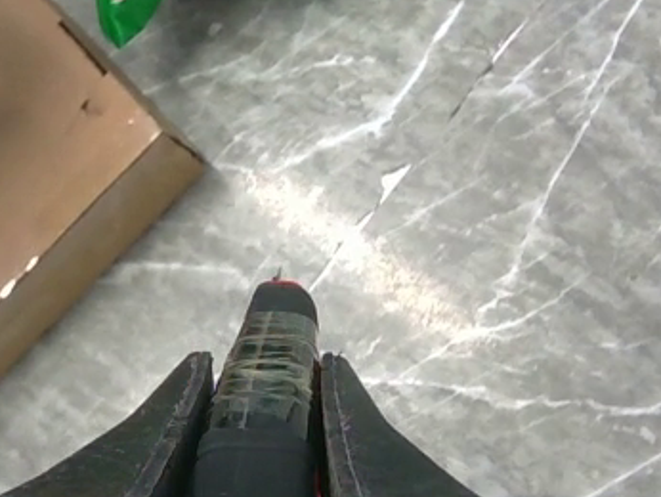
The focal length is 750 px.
### depth from camera for the spot at [260, 461]
In millimetres, please. No need to be exact.
~106 mm

### I'd like to know the distance between the spot at [394, 43] and the spot at [423, 169]. In millimetres, please. No need to be exact.
~90 mm

### How much distance separates the camera from the spot at [423, 169] in millimetres? No need to be exact.
~469 mm

